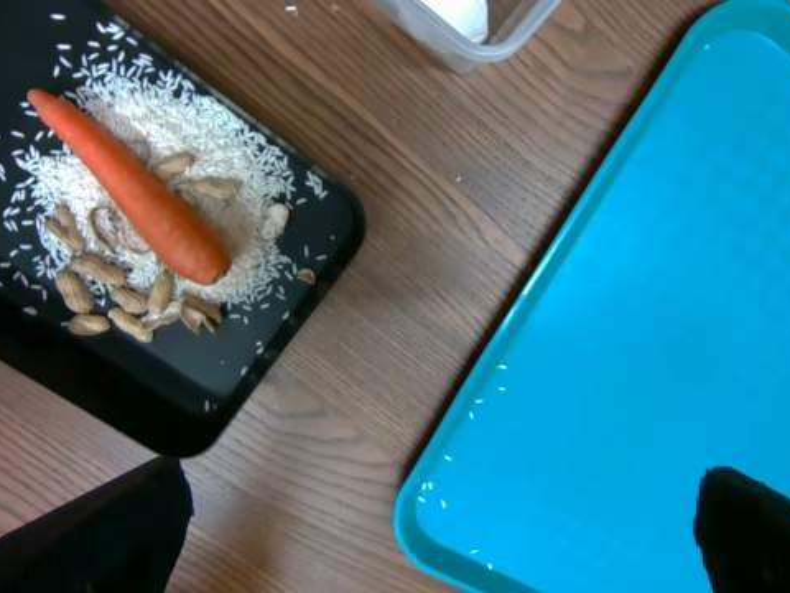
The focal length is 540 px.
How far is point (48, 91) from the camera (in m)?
0.29
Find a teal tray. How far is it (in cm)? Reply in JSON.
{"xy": [733, 335], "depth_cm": 35.3}
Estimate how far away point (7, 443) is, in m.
0.33
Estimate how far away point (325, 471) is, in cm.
35.3
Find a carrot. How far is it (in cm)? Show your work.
Position in the image: (181, 238)
Endpoints: (33, 90), (219, 277)
Apparent size = sqrt((219 - 33)^2 + (277 - 90)^2) = 264 px
Real size ≈ 13.8 cm
Distance from the camera = focal length * real size / apparent size = 540 * 13.8 / 264 = 28.2 cm
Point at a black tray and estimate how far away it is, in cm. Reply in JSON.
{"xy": [167, 389], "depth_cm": 32.8}
